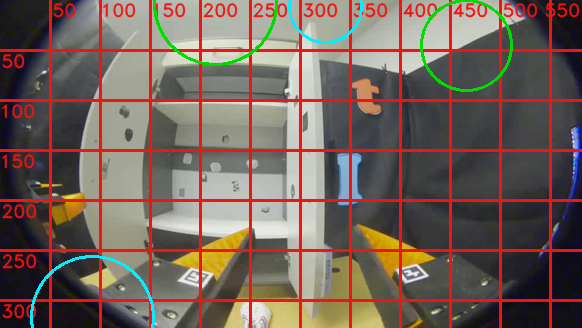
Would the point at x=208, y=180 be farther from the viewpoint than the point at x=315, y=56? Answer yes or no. Yes.
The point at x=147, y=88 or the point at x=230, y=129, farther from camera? point at x=230, y=129
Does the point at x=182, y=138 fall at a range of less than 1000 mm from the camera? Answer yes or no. Yes.
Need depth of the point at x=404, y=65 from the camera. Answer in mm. 1051
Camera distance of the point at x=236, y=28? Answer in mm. 1509
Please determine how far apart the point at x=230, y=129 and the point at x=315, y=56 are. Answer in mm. 593
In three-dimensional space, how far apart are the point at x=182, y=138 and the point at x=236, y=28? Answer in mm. 1735
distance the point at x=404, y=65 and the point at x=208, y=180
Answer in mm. 1567
